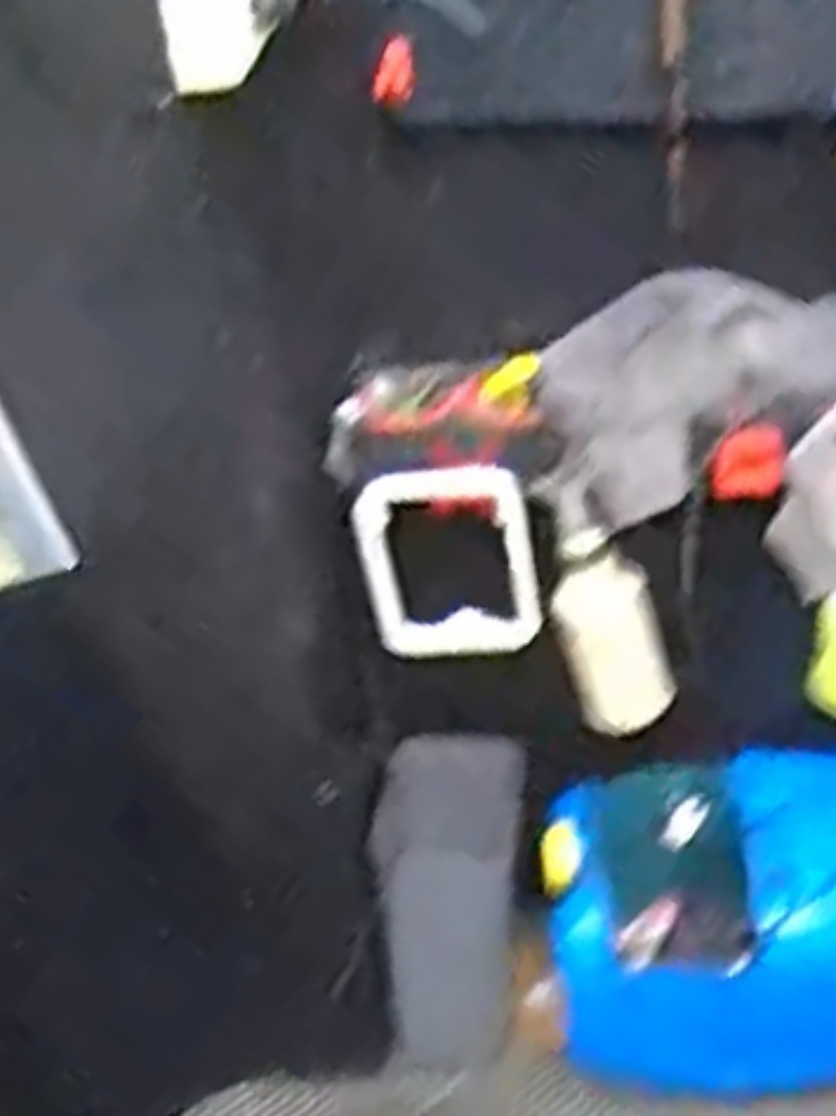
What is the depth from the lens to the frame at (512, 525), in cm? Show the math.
Edges: (448, 467), (448, 656)
True size across the view ≈ 19.4 cm
Size in pixels = 656 - 467 = 189 px
Focal length ≈ 1490 px
Depth = focal length · true size / size in pixels = 1490 · 19.4 / 189 = 152.9 cm
